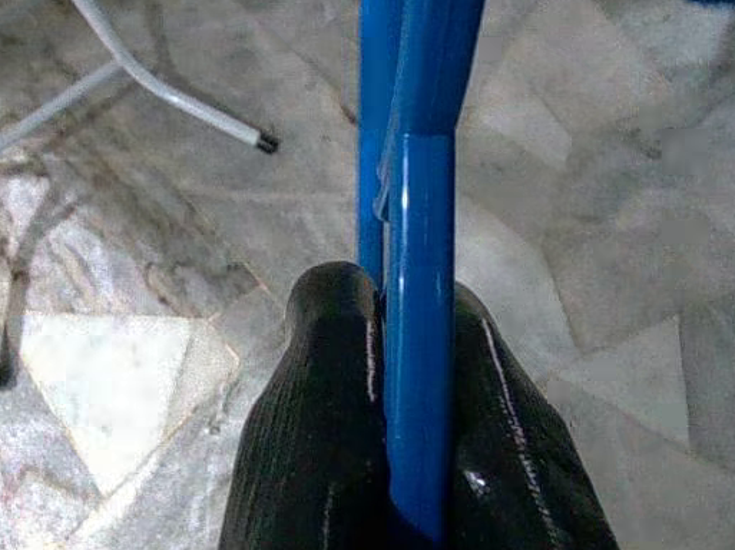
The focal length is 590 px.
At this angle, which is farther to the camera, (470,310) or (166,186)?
(166,186)

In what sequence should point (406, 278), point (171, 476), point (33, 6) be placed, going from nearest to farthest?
1. point (406, 278)
2. point (171, 476)
3. point (33, 6)

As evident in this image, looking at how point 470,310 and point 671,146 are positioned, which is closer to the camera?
point 470,310

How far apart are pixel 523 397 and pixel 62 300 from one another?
0.84 meters

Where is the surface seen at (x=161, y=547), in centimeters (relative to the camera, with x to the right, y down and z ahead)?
(-23.3, 30.8, 65.4)

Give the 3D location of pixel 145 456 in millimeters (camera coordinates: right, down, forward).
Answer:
(-267, 217, 694)

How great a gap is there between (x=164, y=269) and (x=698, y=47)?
0.91m

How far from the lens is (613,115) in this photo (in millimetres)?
908

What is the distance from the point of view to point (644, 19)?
987mm

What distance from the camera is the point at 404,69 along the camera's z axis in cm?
6.1

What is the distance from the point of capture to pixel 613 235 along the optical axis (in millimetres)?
831

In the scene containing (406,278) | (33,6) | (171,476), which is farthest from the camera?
(33,6)

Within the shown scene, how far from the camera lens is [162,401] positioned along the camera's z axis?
2.362ft

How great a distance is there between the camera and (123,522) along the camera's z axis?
0.67 metres

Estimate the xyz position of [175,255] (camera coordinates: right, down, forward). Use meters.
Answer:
(-0.268, -0.027, 0.804)

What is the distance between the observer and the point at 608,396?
29.12 inches

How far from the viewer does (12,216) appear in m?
0.84

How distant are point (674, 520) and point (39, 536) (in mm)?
728

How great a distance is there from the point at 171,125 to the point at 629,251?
0.71 meters

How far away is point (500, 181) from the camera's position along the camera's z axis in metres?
0.86

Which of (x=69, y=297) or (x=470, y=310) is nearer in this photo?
(x=470, y=310)

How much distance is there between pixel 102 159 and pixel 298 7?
42.4cm

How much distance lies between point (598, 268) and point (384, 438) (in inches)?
31.93
